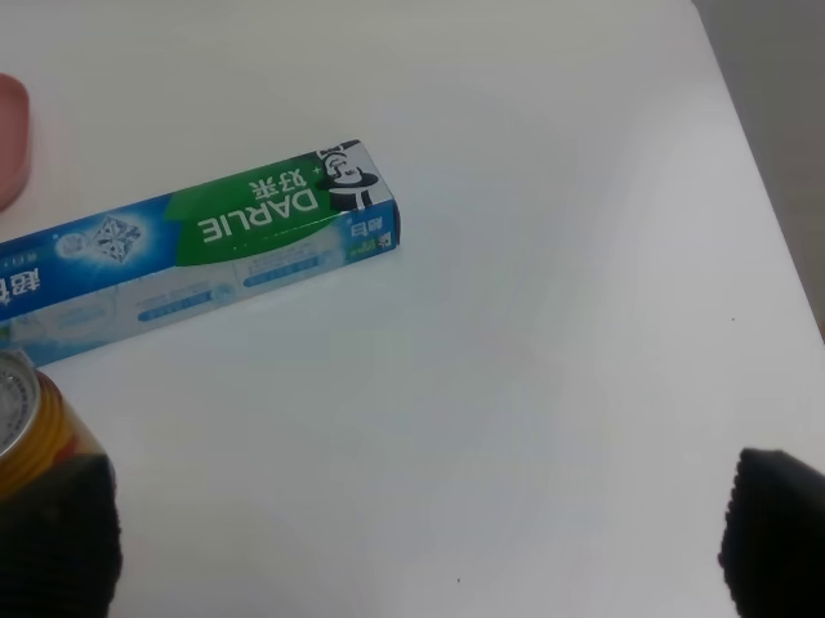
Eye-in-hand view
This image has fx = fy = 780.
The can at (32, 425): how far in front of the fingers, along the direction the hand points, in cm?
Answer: ~18.1 cm
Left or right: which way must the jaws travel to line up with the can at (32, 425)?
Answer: Left
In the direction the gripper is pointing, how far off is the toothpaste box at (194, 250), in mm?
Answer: ~312 mm
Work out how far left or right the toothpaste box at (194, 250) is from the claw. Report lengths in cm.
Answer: Left 11.4 cm
